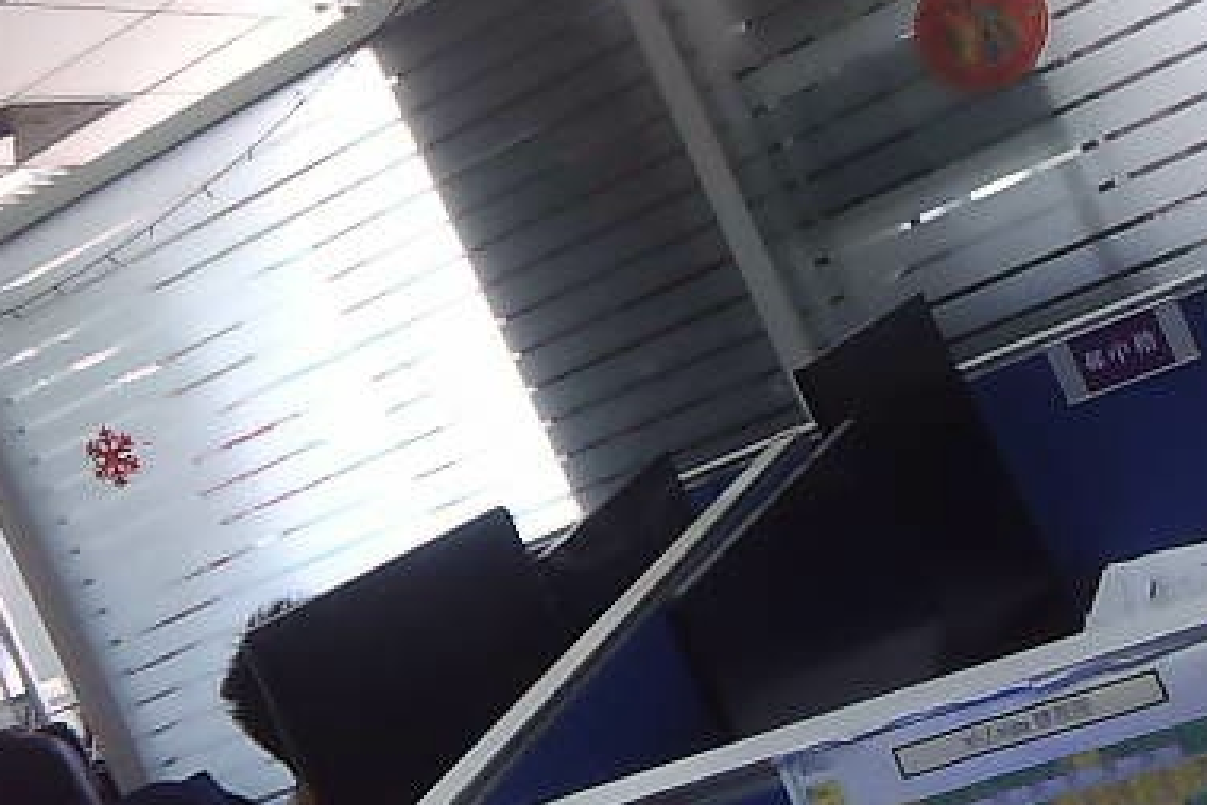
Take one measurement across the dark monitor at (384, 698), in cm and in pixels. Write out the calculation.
Physical span ≈ 26.9 cm
Endpoints: (287, 747), (552, 614)
Span in pixels = sqrt((552 - 287)^2 + (747 - 614)^2) = 297 px
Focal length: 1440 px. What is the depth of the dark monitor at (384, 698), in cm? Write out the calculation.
Distance from the camera = focal length * physical span / span in pixels = 1440 * 26.9 / 297 = 130.4 cm
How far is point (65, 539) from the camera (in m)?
2.393
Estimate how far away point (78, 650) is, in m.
2.386
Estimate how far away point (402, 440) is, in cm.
219.3
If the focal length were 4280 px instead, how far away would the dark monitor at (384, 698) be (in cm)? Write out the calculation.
Distance from the camera = focal length * physical span / span in pixels = 4280 * 26.9 / 297 = 387.6 cm
